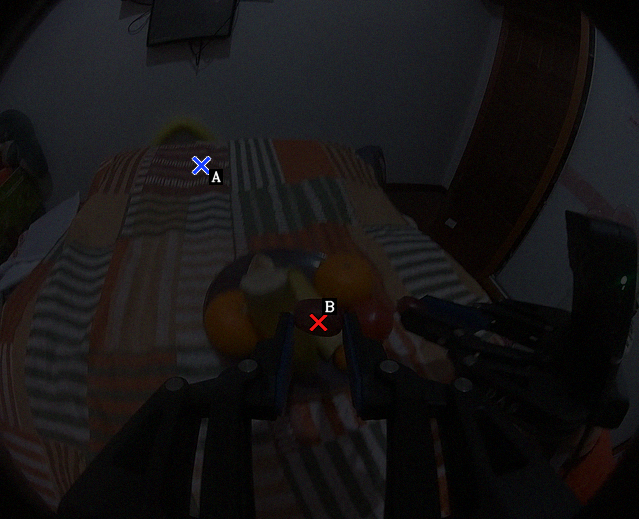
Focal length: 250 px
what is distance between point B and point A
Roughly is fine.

about 460 mm

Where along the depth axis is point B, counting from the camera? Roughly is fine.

about 116 mm

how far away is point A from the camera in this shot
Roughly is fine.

about 437 mm

